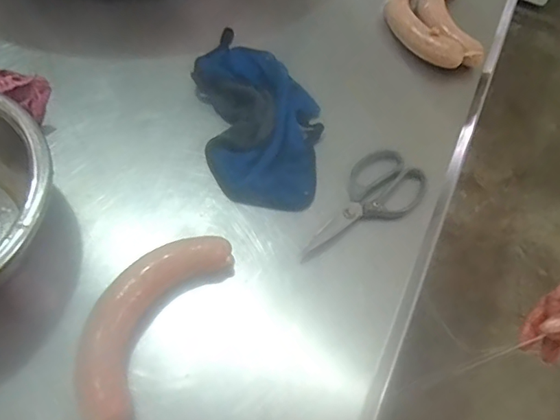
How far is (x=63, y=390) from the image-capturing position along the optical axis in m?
0.474

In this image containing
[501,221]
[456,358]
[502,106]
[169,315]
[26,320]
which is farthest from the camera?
[502,106]

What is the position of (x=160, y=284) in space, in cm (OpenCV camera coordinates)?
(-12.4, 7.8, 49.8)

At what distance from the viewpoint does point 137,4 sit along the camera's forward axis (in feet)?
2.719

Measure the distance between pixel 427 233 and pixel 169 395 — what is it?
352mm

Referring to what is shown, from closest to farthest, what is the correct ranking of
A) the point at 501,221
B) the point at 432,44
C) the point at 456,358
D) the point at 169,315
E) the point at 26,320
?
the point at 169,315 < the point at 26,320 < the point at 432,44 < the point at 456,358 < the point at 501,221

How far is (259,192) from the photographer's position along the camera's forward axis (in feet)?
1.970

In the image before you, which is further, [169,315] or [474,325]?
[474,325]

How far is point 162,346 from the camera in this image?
19.08 inches

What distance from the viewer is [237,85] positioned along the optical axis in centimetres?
64.5

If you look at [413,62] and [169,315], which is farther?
[413,62]

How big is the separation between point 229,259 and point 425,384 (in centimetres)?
96.4

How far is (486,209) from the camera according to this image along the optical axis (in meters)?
1.631

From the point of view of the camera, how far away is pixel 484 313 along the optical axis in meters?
1.396

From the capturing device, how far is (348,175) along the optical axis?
0.619 metres

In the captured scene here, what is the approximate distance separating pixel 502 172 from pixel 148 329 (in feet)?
5.147

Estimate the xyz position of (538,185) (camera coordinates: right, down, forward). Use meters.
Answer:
(0.923, -0.087, 1.703)

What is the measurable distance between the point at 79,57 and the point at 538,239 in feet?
4.800

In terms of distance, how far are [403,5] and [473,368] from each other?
99.6cm

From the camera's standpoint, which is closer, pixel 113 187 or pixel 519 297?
pixel 113 187

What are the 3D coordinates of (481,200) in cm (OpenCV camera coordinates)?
(69.4, -3.4, 164.3)

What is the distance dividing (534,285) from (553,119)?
0.747 metres

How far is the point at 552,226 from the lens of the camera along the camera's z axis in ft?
5.257
